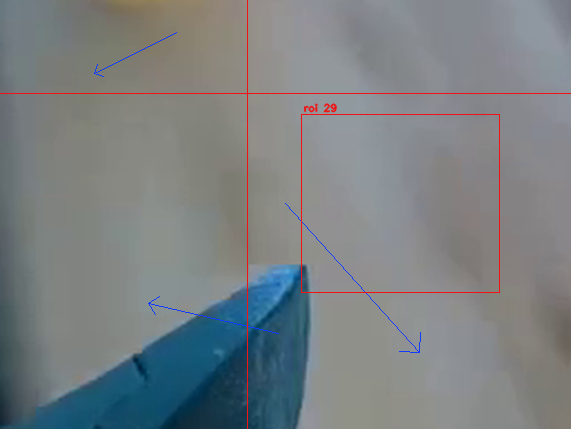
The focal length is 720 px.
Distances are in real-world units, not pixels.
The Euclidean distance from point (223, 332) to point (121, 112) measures 12.5 inches.
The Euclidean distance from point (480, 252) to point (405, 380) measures 2.6 inches.
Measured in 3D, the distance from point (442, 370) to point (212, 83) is 7.2 inches.
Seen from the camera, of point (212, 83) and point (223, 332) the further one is point (212, 83).
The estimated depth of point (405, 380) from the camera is 12.3 inches.
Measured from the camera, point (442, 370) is 12.2 inches away.
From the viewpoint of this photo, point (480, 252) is 12.6 inches away.
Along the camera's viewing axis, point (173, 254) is 14.1 inches out.
